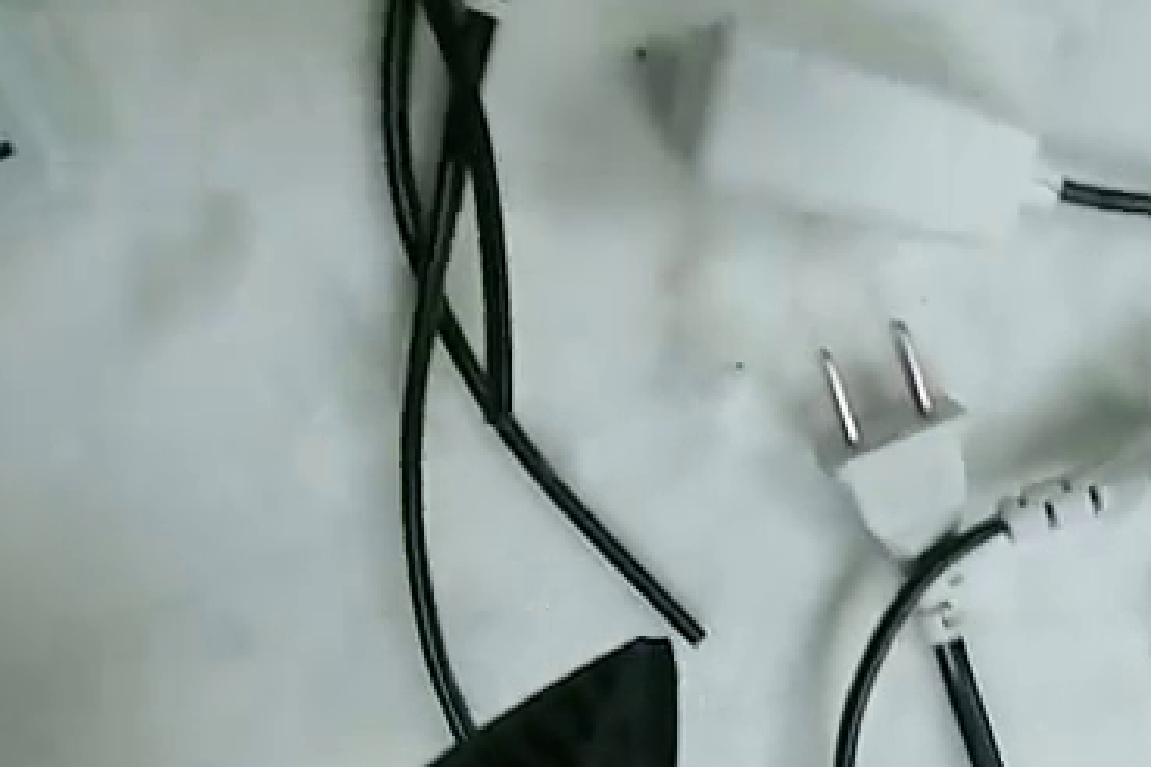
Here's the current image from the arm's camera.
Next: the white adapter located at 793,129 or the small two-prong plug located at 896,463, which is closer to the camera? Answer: The white adapter.
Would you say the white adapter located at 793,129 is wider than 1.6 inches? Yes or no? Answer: No.
